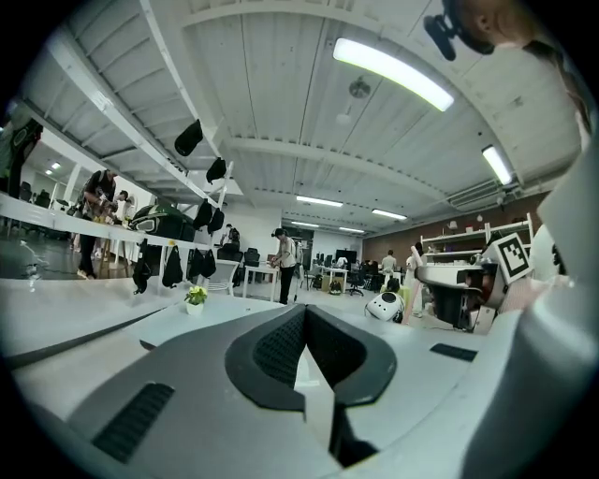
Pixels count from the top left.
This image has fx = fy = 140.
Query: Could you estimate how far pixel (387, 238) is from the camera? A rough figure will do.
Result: I'd estimate 208 inches.
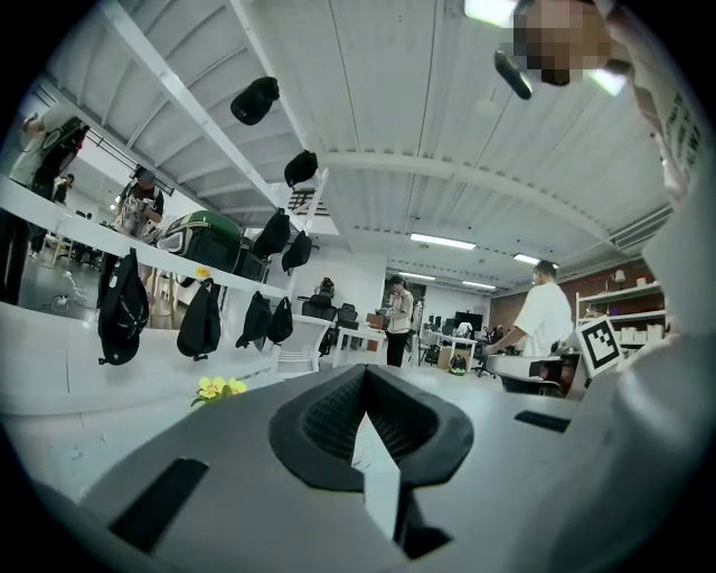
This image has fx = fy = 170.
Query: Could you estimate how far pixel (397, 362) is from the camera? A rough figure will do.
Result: I'd estimate 88 inches.
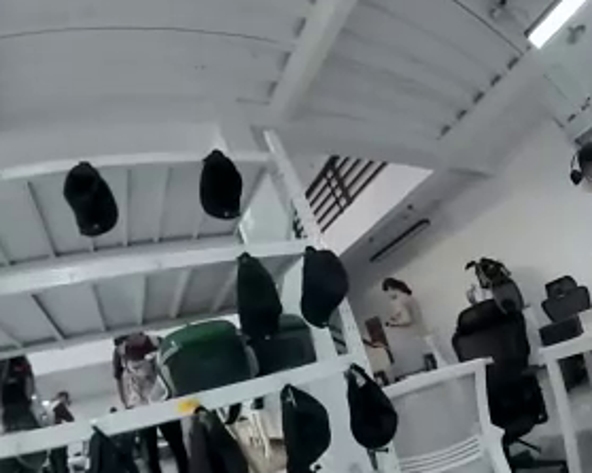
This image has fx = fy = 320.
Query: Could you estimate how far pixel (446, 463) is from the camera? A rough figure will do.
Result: I'd estimate 38 inches.
